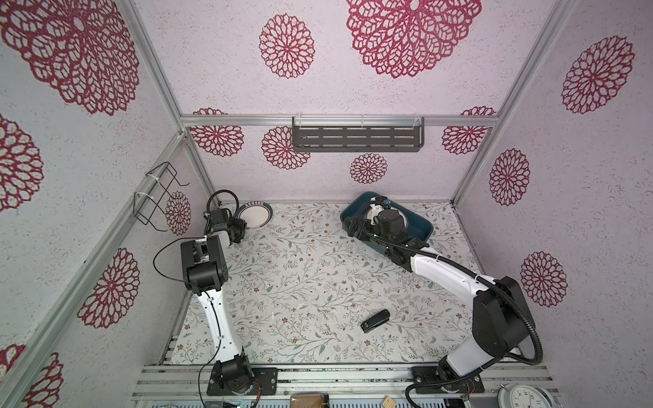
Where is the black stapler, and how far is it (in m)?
(384, 315), 0.848 m
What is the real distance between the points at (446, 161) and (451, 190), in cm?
18.9
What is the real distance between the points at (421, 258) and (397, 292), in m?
0.388
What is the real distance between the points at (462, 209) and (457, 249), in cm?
28.5
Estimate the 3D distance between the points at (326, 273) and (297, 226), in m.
0.275
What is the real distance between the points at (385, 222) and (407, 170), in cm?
59.3
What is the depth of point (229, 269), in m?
1.007
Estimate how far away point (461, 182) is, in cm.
120.2
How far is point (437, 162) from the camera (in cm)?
113.3
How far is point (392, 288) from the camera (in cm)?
95.3
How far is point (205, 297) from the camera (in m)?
0.627
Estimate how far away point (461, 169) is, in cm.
116.2
